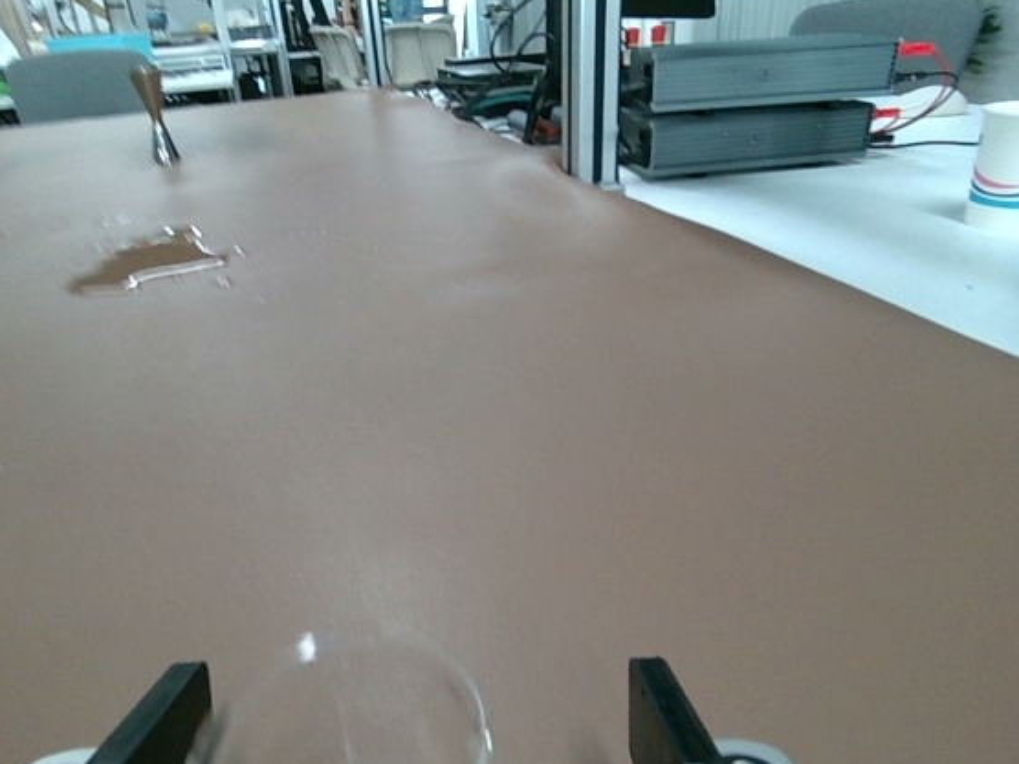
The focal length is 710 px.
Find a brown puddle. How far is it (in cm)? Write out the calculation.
Position in the image: (178, 251)
Endpoints: (74, 279), (203, 245)
Size in pixels = sqrt((203 - 74)^2 + (279 - 245)^2) = 133 px
Physical size ≈ 10.4 cm
Distance = focal length * physical size / size in pixels = 710 * 10.4 / 133 = 55.5 cm
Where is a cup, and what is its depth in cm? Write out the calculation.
Position in the image: (1008, 200)
Endpoints: (1008, 101), (1008, 231)
Size in pixels = 231 - 101 = 130 px
Physical size ≈ 9.3 cm
Distance = focal length * physical size / size in pixels = 710 * 9.3 / 130 = 50.8 cm
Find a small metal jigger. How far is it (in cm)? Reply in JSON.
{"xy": [145, 77], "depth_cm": 91.4}
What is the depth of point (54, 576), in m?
0.252
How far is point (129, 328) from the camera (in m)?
0.452
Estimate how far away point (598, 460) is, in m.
0.291
